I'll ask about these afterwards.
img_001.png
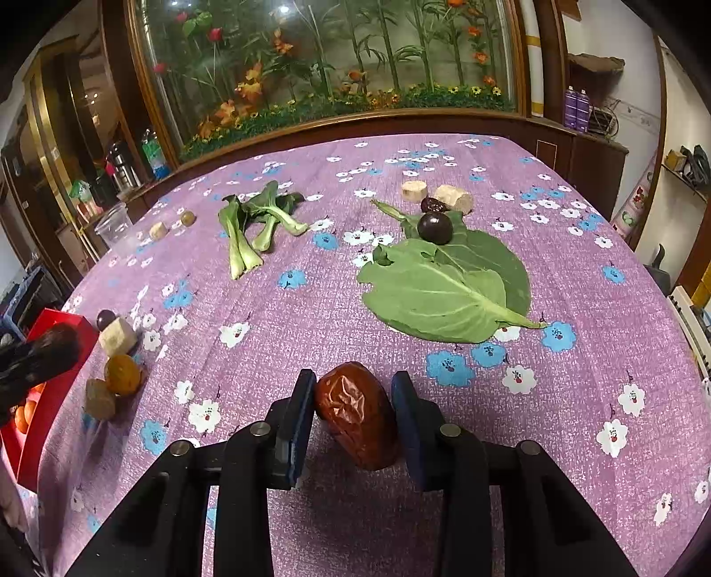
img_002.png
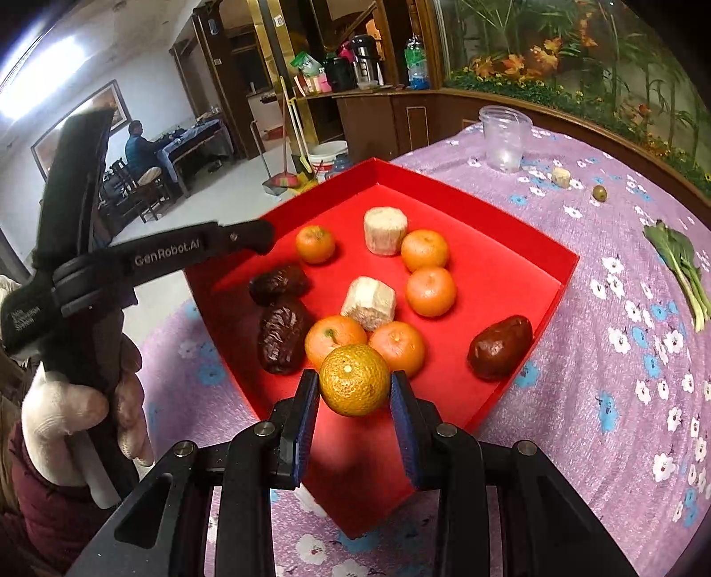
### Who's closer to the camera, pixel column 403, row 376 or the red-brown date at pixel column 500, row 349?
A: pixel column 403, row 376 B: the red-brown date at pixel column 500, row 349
A

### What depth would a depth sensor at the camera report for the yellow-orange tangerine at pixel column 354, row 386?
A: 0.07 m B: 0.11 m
B

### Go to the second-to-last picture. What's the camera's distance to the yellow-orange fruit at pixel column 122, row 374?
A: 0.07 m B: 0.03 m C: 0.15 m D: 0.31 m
C

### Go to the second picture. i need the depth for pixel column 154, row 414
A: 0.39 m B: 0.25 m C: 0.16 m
C

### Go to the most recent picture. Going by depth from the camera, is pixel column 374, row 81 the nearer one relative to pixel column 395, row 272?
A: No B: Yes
A

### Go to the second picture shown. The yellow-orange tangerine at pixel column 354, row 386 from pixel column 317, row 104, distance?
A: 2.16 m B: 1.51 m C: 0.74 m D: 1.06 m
A

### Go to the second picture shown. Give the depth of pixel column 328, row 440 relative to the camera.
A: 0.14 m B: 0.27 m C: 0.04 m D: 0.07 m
A

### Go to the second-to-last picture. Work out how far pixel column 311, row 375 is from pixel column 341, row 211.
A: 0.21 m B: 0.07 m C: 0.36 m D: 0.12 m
A

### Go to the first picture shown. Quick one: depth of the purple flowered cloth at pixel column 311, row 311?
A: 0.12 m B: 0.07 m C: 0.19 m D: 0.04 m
C

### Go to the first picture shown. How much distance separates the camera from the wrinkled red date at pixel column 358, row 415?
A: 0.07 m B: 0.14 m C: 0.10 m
C

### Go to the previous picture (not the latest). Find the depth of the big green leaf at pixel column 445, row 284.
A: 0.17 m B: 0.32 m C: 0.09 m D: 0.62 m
A

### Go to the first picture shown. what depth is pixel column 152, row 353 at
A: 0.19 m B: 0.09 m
A

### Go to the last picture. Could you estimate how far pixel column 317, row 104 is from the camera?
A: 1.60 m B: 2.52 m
A

